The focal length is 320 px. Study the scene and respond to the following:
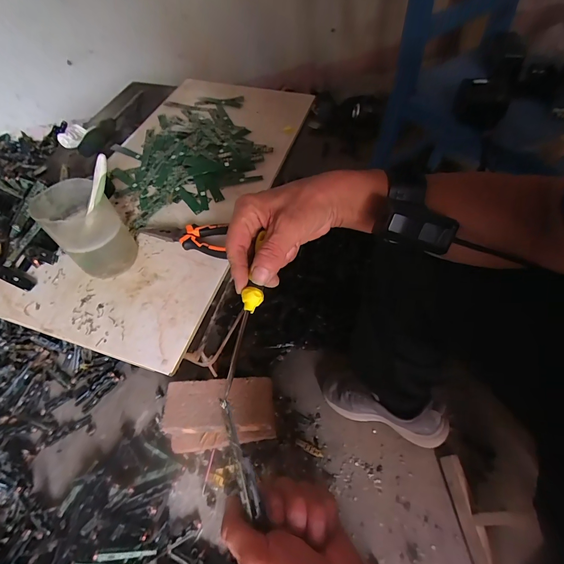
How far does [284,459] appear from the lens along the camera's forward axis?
2.207 ft

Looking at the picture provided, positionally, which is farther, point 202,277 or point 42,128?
point 42,128

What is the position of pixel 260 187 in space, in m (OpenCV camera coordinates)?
(-0.035, -0.149, 0.510)

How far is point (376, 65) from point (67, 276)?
1099mm

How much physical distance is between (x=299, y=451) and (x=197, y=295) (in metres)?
0.46

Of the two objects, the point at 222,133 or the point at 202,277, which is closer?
the point at 202,277

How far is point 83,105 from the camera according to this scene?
109.7 centimetres

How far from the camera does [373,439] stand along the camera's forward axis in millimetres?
691

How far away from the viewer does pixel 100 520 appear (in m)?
0.60

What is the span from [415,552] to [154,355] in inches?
23.82

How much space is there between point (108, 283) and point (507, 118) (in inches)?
26.54

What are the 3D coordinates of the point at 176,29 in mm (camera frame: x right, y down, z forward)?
(-334, -805, 1024)

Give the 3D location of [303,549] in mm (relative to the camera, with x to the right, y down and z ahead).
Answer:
(15, 187, 226)

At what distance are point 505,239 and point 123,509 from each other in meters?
0.76

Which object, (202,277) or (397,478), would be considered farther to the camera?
(397,478)

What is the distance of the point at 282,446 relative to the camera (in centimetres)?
68.9

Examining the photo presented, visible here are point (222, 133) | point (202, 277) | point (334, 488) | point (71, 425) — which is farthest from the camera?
point (71, 425)

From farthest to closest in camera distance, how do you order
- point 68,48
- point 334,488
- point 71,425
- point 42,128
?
point 42,128 > point 68,48 > point 71,425 > point 334,488

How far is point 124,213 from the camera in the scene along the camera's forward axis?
480 millimetres

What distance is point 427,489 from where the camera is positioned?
634mm

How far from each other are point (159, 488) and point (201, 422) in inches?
6.16

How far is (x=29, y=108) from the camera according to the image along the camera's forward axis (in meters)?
1.07

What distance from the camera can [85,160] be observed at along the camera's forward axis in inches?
21.61
